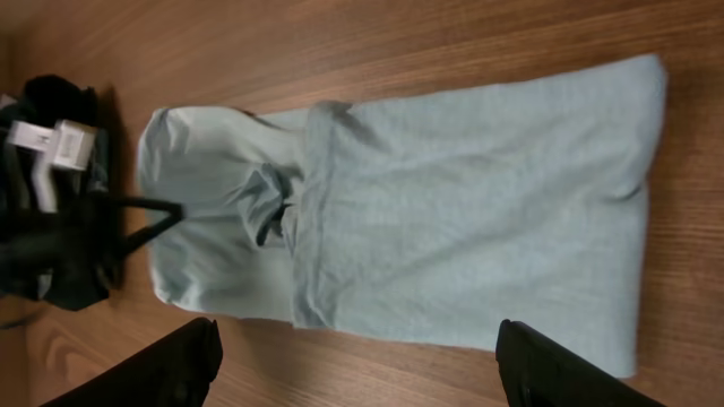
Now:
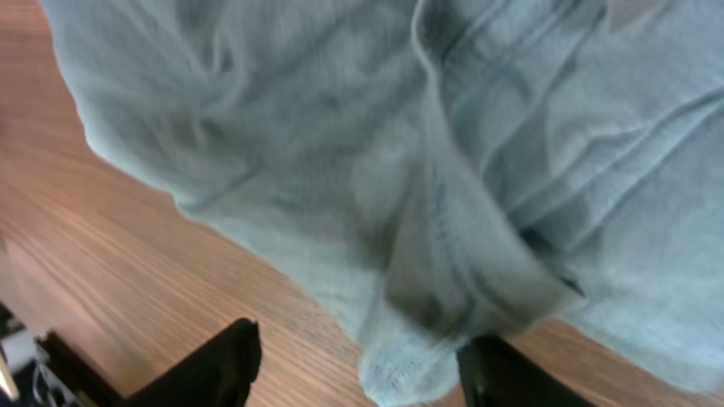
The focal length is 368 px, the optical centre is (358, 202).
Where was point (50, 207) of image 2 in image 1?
hidden
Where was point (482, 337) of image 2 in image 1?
on the gripper
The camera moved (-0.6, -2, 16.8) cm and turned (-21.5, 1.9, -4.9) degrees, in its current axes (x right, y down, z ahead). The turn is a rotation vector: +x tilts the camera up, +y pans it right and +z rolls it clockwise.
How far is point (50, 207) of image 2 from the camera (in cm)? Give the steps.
Same point in image 1: hidden, so can't triangulate
Depth ≈ 31.6 cm
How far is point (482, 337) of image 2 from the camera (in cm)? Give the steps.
Same point in image 1: it moves with the camera, so can't triangulate
Depth ≈ 8.3 cm
